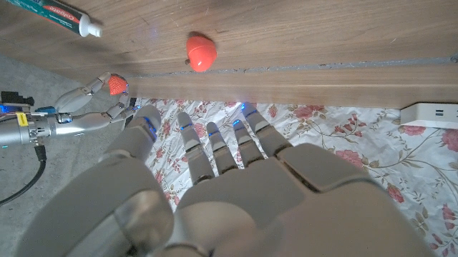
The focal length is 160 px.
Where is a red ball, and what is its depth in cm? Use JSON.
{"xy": [202, 52], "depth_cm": 29.1}
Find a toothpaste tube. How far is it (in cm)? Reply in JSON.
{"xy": [54, 13], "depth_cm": 27.4}
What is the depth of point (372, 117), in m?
0.496
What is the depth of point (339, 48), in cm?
27.7
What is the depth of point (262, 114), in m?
0.634
